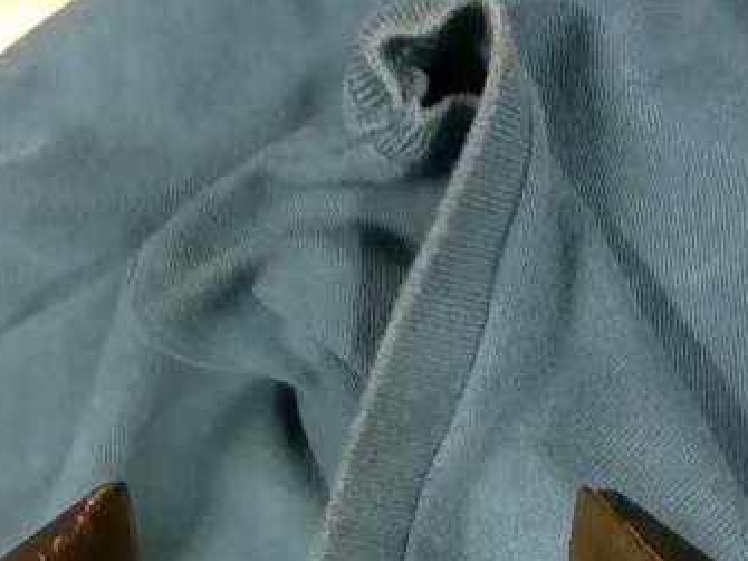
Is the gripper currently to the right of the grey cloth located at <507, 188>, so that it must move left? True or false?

false

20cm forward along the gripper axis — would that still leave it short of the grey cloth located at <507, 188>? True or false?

false

